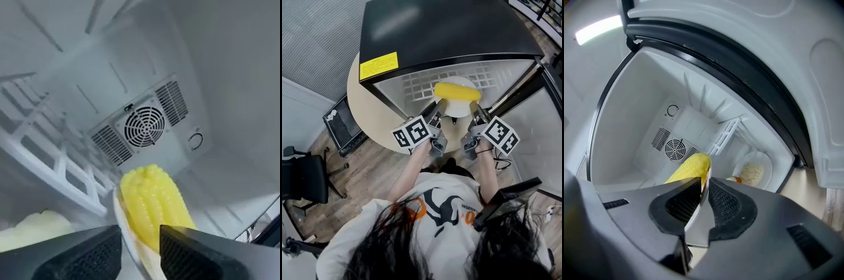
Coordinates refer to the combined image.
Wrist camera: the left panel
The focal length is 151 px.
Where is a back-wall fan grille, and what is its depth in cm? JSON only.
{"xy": [145, 129], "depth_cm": 27.3}
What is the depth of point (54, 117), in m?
0.145
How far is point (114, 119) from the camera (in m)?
0.249
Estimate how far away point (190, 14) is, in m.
0.162
